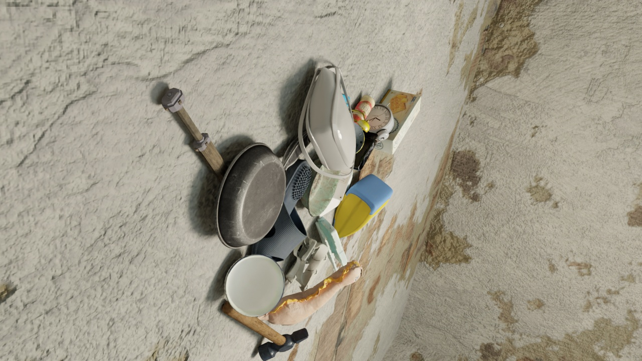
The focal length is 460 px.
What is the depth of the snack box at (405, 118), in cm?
133.5
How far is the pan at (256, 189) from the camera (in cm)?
85.5
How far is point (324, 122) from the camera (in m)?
0.919
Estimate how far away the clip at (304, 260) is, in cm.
116.3
